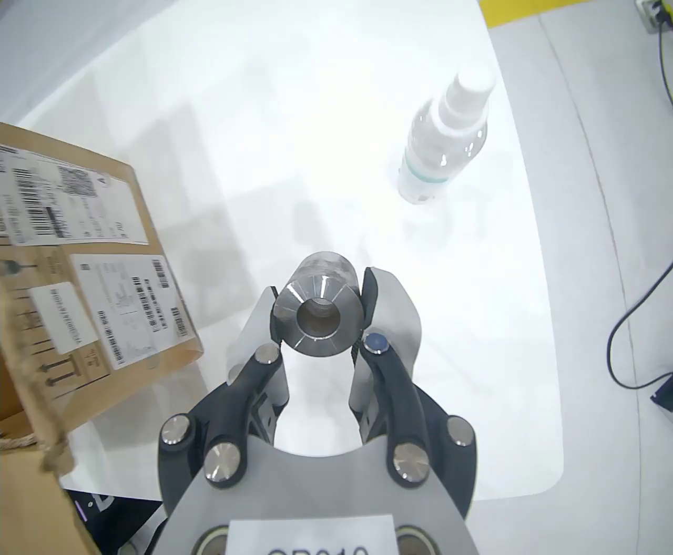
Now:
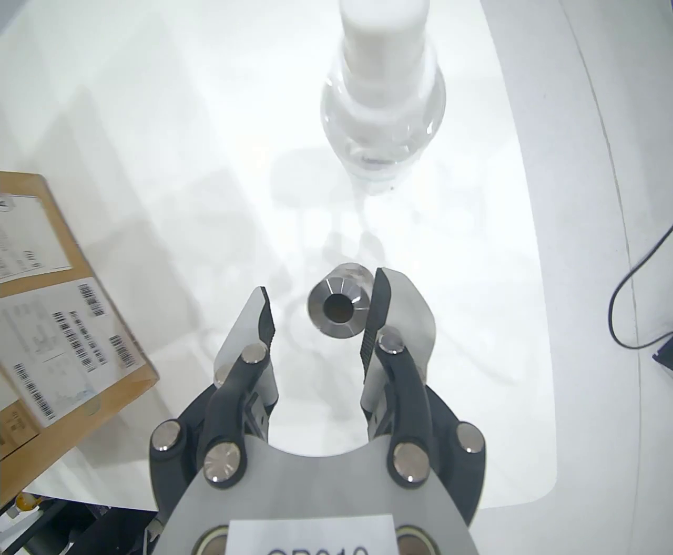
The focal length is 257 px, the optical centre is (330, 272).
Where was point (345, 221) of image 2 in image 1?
[388, 221]
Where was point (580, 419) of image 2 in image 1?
[581, 460]
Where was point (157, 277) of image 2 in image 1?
[223, 259]
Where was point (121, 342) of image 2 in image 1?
[179, 314]
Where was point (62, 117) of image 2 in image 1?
[163, 123]
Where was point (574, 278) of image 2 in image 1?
[572, 315]
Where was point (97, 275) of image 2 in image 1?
[166, 255]
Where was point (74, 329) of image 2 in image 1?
[146, 294]
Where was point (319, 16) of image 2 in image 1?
[382, 76]
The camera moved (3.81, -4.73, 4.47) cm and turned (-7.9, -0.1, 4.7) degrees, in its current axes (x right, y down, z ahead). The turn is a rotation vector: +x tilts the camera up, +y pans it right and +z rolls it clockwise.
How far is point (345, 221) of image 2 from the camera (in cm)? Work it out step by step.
In image 1: (388, 221)
Lens distortion: small
Corrected for the turn = (388, 221) rotated by (7.9, 0.1, -4.7) degrees = (385, 178)
Shift in y = 178 - 221 = -43 px
Pixels from centre = 178 - 272 = -94 px
Depth = (focal length × move down - pixels from centre × move ahead) / shift = (257 × (-4.73) - (-94) × 4.47) / (-43) = (-1215.61 - (-420.18)) / (-43) = -795.43 / (-43) = 18.5 cm
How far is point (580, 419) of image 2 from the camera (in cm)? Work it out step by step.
In image 1: (581, 460)
Lens distortion: too large to triangulate
Estimated depth ≈ 73.6 cm
